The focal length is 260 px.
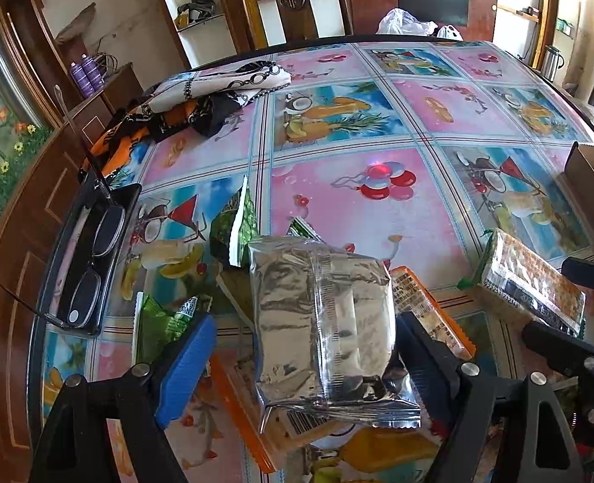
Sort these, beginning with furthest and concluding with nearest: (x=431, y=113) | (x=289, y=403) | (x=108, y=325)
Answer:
(x=431, y=113), (x=108, y=325), (x=289, y=403)

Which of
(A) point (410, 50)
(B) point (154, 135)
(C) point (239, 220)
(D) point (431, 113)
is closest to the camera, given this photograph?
(C) point (239, 220)

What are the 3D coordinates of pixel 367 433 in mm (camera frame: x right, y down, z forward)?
(36, 100, 108)

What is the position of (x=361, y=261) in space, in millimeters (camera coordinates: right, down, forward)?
(28, 8, 111)

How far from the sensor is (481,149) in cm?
19.4

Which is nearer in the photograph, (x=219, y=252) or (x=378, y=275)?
(x=378, y=275)

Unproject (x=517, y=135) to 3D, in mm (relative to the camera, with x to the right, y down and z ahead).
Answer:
(244, -119, 199)

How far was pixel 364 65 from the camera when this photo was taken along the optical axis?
31.4cm

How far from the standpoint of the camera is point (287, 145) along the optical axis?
23.4 cm

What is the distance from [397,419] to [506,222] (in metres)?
0.161

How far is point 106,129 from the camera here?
0.317m

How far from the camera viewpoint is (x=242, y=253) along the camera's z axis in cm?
13.8

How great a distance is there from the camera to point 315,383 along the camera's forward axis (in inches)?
3.34

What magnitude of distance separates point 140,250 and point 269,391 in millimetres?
176

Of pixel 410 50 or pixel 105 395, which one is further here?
pixel 410 50

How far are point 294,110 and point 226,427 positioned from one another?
294mm

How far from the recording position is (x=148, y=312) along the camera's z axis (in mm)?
143

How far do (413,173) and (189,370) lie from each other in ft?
0.650

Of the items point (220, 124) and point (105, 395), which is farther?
point (220, 124)

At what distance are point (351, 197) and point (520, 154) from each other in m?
0.195

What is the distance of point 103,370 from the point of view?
148mm

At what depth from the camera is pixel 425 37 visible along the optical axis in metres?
0.374

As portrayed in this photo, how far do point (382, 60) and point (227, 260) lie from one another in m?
0.382
